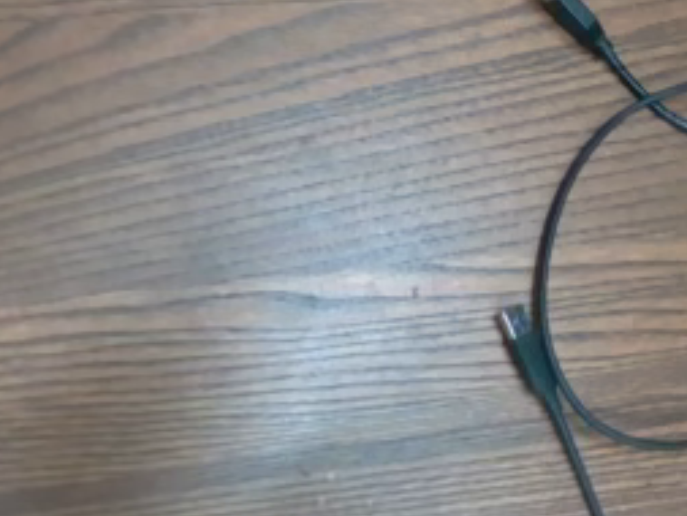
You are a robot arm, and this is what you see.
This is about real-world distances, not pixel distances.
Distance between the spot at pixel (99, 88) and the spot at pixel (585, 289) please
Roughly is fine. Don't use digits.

two hundred twenty-nine millimetres

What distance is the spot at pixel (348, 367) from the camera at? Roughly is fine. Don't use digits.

three hundred seventy-five millimetres

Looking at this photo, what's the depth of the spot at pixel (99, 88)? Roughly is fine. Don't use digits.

three hundred seventy-eight millimetres

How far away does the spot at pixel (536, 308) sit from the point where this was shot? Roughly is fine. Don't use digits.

three hundred eighty-nine millimetres

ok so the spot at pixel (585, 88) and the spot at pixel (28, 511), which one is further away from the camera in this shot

the spot at pixel (585, 88)

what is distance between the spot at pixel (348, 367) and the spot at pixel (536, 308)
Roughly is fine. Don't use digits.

eighty-eight millimetres

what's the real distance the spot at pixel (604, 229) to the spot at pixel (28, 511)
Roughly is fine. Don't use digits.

two hundred seventy-two millimetres

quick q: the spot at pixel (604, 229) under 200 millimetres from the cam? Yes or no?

no

